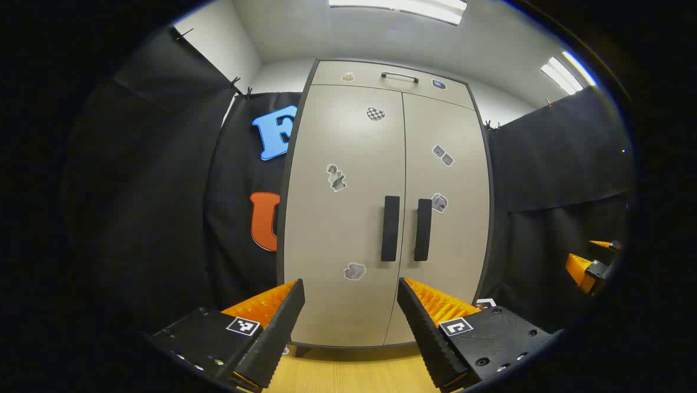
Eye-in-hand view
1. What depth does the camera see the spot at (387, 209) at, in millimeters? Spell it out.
three hundred fifty-three millimetres
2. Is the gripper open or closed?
The gripper is open, with a clear gap between its fingers.
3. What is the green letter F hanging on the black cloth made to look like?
The letter F on the cloth is blue, not green.
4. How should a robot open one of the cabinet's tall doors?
Grip its handle and pull gently
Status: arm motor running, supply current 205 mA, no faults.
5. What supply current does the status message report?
The reported supply current is 205 mA.
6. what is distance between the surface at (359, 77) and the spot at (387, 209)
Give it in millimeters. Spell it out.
four hundred six millimetres
